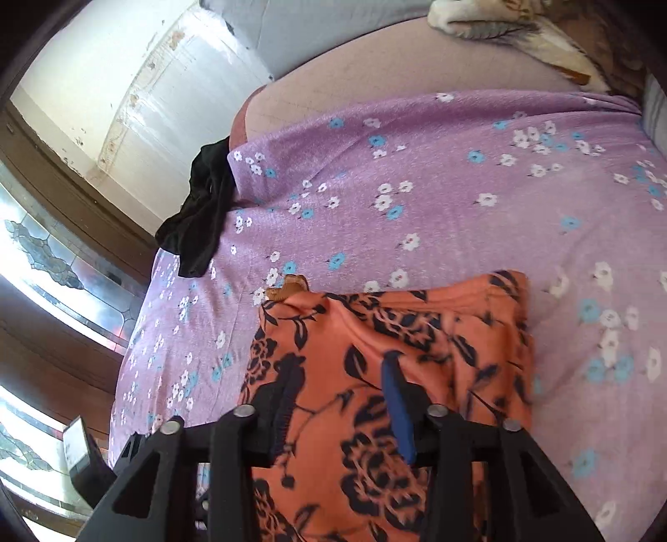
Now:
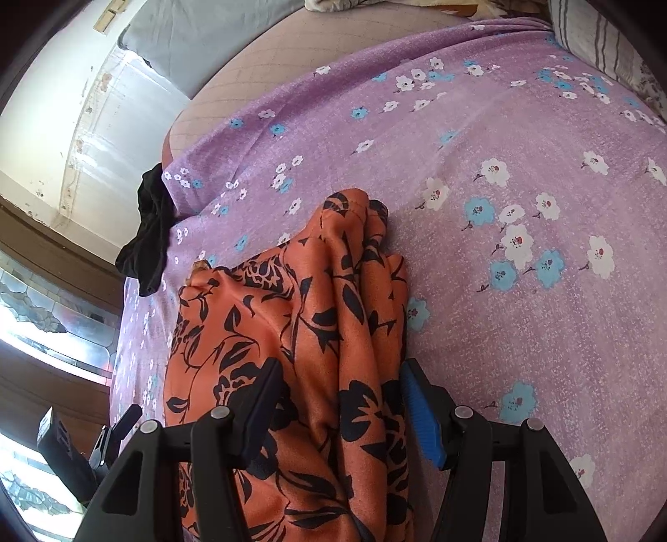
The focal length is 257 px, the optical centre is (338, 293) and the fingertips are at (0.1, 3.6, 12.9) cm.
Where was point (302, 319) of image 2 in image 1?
[479, 399]
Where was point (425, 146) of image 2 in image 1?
[548, 225]
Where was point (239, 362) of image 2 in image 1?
[381, 419]
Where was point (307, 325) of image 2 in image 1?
[487, 406]
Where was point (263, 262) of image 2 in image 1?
[408, 313]
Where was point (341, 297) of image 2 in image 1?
[512, 384]
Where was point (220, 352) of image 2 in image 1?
[349, 402]
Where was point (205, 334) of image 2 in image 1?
[312, 370]
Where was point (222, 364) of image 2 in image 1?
[357, 418]
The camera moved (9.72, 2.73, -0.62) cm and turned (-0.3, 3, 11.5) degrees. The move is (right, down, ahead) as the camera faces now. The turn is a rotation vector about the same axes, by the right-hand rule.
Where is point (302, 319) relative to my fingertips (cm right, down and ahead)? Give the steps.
Same point in image 1: (479, 399)
Lens distortion: too large to triangulate
Estimated depth ≈ 12.5 cm
Right of the camera = (x − centre x) × depth / focal length = (302 − 338) × 12.5 / 257 = -1.8 cm
Down from the camera = (y − centre y) × depth / focal length = (319 − 293) × 12.5 / 257 = 1.3 cm
From the fingertips = (right, down, depth) − fingertips = (-1.8, 1.3, 12.5) − (0.1, 3.6, 12.9) = (-1.9, -2.3, -0.4) cm
Between the fingers? no
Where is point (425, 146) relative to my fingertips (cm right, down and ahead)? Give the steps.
Same point in image 1: (548, 225)
Lens distortion: too large to triangulate
Estimated depth ≈ 19.4 cm
Right of the camera ≈ 7.8 cm
Down from the camera ≈ -13.2 cm
From the fingertips = (right, down, depth) − fingertips = (7.8, -13.2, 19.4) − (0.1, 3.6, 12.9) = (7.7, -16.8, 6.5) cm
Between the fingers? no
